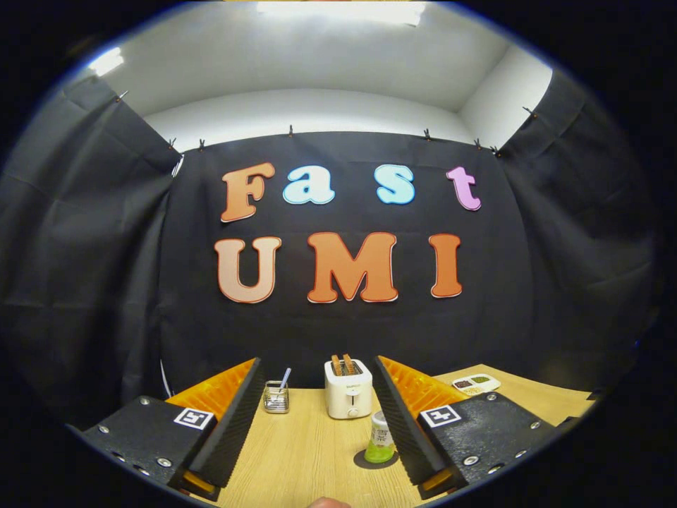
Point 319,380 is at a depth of 75.5 centimeters.
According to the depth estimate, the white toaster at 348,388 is 46.9 centimeters from the camera.
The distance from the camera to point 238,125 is 152.0 centimeters.
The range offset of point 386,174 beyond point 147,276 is 33.0 centimeters.
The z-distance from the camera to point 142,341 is 60.0 centimeters.
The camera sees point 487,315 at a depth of 86.7 centimeters.
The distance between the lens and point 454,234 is 96.8 centimeters.
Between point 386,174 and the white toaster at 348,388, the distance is 101.9 centimeters.
